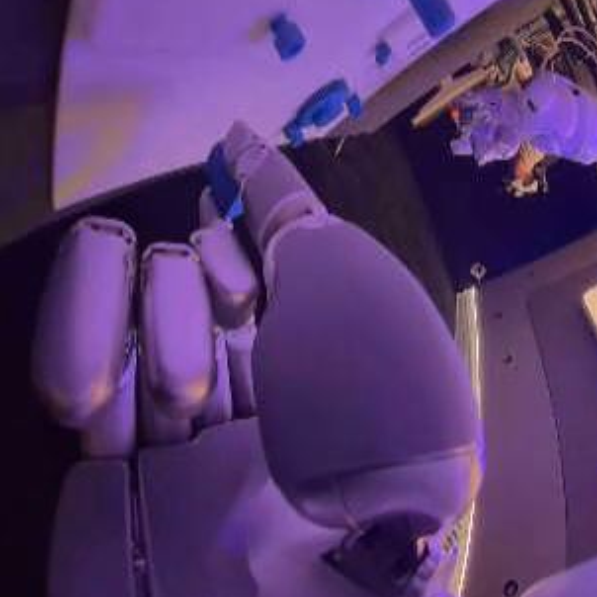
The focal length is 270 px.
Q: In terms of depth, which comes first from the camera: the spot at pixel (99,54) or the spot at pixel (135,78)?
A: the spot at pixel (99,54)
Q: Taking the spot at pixel (139,129) as the reference, how far behind it is the spot at pixel (471,18) in depth (cm)?
A: 10.2 centimeters
Q: what depth is the spot at pixel (435,46) at
I need it in cm.
A: 26.9 centimeters
